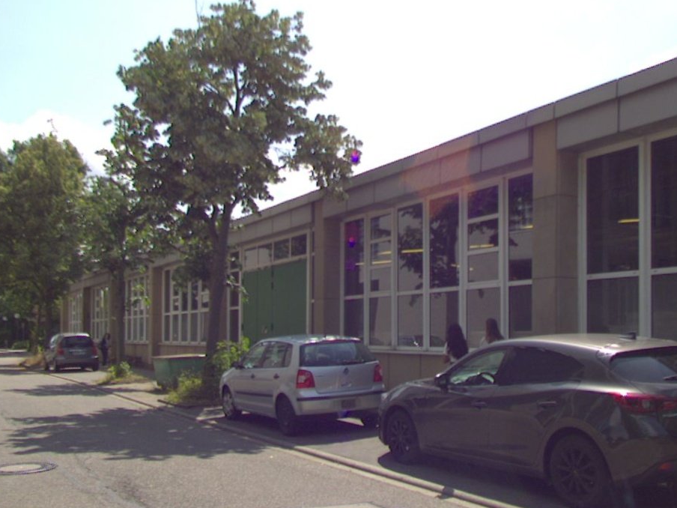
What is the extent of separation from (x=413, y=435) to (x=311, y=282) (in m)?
11.8

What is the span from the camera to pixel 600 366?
20.3 ft

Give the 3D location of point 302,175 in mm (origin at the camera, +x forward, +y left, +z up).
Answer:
(14608, 694, 1453)

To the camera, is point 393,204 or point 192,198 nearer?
point 192,198

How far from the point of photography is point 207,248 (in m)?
17.4

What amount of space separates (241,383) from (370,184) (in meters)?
5.75

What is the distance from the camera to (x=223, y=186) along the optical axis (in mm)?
14811

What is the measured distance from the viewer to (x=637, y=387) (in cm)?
581

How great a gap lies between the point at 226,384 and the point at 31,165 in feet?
88.8

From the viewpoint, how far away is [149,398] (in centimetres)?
1774

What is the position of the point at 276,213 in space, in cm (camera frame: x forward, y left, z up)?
(2028, 167, 102)

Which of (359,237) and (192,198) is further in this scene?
(359,237)

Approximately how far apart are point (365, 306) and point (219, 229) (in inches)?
145

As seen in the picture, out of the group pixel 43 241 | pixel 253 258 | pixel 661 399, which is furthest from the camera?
pixel 43 241

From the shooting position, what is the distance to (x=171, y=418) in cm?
1379

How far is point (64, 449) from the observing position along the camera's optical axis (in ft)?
31.6

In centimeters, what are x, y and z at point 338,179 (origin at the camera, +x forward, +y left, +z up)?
(1471, 1, 139)

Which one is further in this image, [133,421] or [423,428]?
[133,421]

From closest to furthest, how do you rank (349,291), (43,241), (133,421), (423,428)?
(423,428) < (133,421) < (349,291) < (43,241)

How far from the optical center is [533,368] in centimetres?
674

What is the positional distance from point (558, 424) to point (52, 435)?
7.84 meters

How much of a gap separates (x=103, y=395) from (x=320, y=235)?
273 inches

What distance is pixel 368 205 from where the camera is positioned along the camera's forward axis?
663 inches
